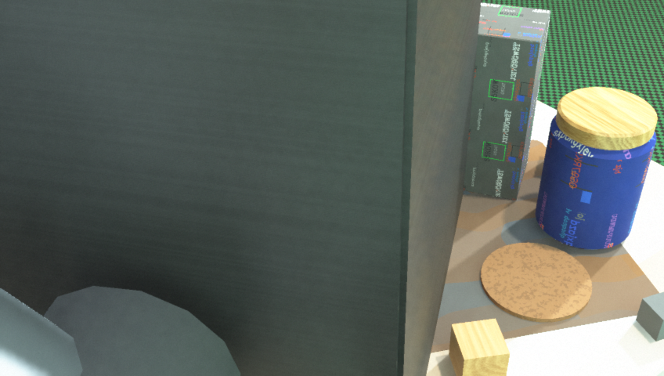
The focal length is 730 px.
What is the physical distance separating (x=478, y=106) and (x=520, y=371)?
0.229 m

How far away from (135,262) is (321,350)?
10.1cm

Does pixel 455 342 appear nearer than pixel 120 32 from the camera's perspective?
No

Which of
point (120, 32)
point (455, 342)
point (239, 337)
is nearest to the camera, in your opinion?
point (120, 32)

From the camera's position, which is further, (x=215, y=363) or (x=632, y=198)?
(x=632, y=198)

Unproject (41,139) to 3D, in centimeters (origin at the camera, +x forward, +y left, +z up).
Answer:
(32.3, 12.9, 2.1)

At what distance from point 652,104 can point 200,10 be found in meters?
2.094

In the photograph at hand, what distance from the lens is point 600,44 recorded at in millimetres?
2419

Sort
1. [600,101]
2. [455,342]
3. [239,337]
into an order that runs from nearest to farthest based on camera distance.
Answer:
1. [239,337]
2. [455,342]
3. [600,101]

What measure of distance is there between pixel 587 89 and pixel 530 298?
0.178 metres

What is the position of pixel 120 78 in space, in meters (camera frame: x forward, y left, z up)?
(0.291, 0.085, 0.044)

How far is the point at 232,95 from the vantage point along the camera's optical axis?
281 mm

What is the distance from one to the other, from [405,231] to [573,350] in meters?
0.288

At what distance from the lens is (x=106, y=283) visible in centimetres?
37.3

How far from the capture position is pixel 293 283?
1.101ft

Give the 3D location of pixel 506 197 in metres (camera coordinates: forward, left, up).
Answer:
(0.673, -0.161, -0.008)

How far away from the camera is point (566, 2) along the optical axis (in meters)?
2.693

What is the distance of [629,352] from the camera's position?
528mm

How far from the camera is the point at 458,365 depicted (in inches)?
19.96

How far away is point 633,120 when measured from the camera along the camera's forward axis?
0.559m

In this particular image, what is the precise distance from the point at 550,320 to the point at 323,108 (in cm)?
35.1

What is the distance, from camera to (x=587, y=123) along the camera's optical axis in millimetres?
557

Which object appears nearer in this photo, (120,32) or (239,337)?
(120,32)
